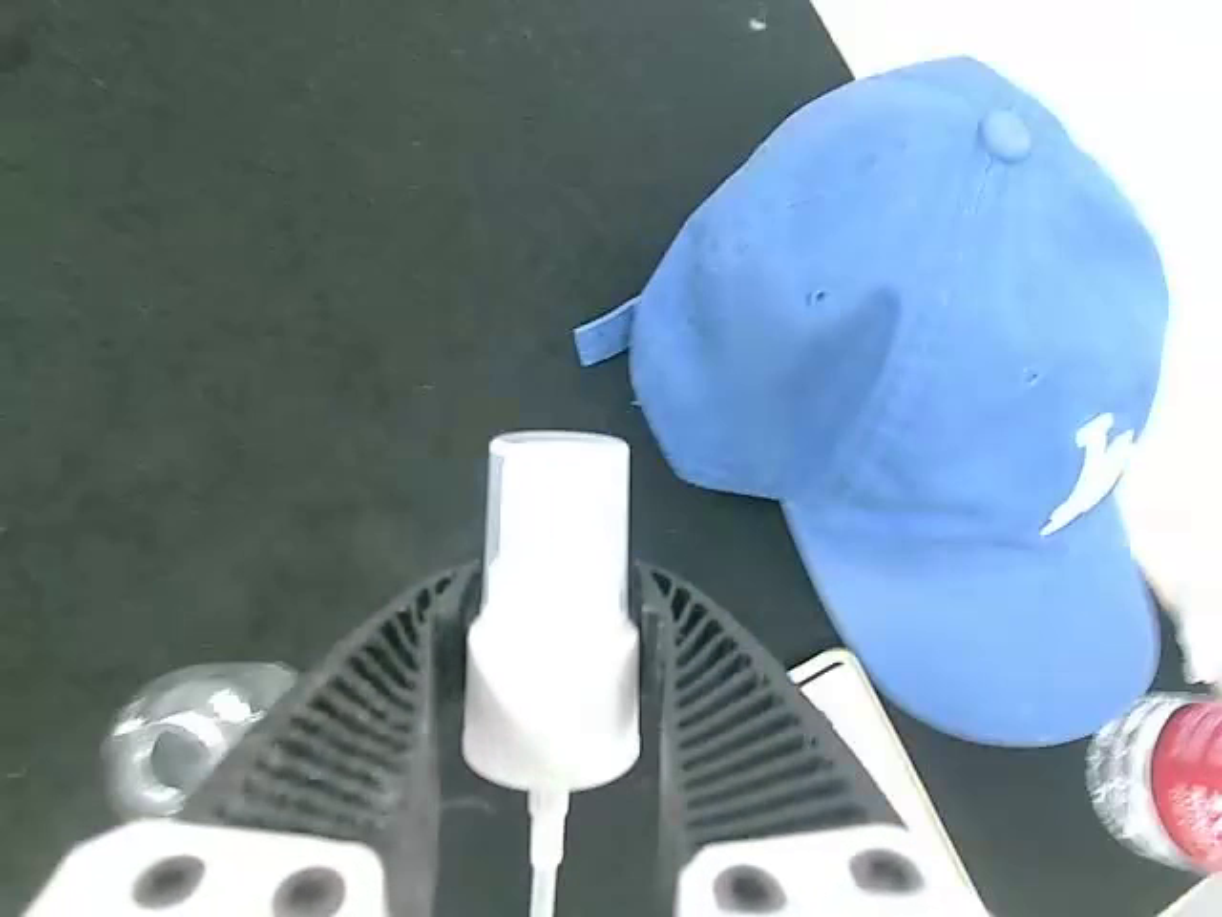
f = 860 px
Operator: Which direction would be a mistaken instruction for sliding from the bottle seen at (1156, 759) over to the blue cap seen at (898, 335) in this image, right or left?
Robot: Right
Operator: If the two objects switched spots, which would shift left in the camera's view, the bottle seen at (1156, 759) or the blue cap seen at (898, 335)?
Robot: The bottle
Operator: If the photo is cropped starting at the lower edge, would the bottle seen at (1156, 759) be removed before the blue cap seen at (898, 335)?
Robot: Yes
